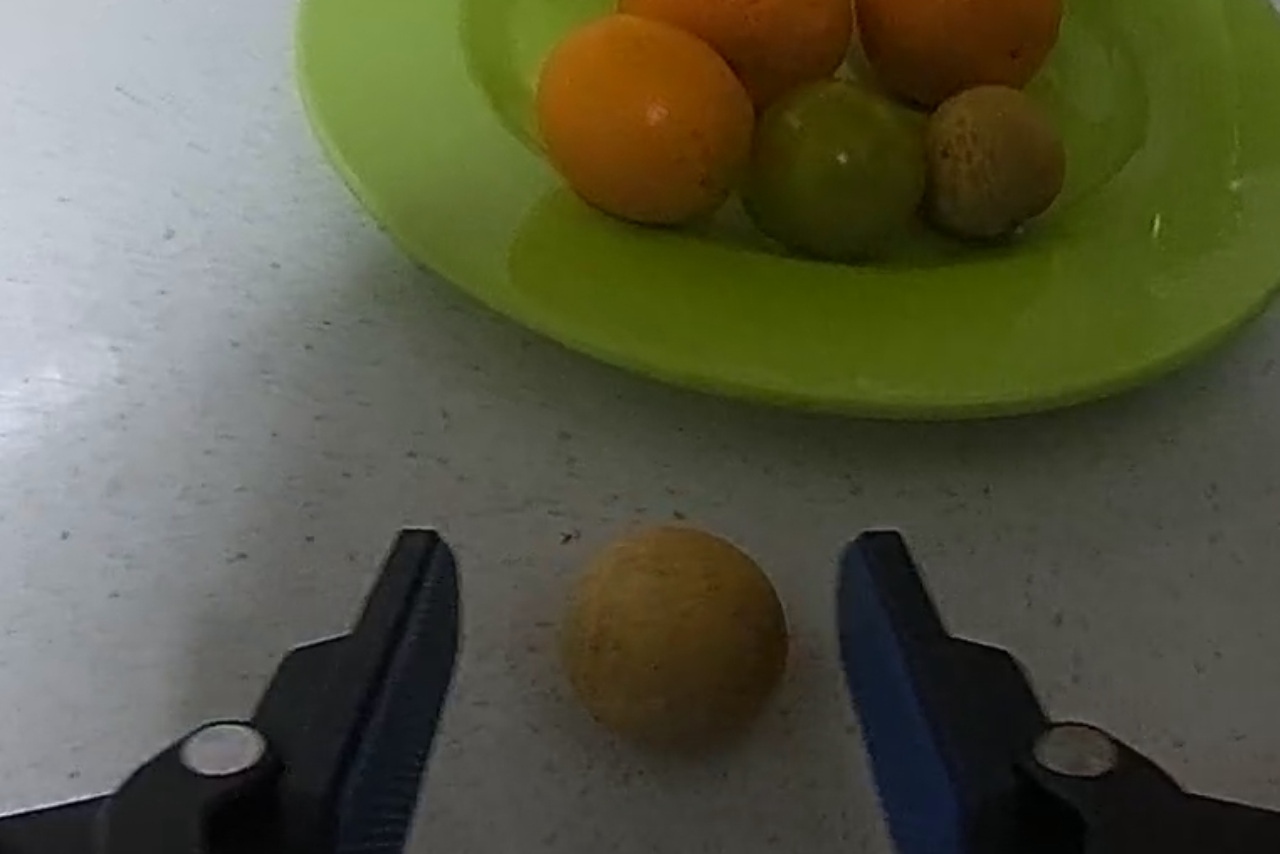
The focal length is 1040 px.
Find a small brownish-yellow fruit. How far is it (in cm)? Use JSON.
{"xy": [672, 641], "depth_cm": 11.5}
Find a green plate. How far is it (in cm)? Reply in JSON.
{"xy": [1185, 94], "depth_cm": 19.9}
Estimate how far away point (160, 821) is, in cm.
6.4
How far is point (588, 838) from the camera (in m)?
0.119
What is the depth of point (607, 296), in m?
0.154
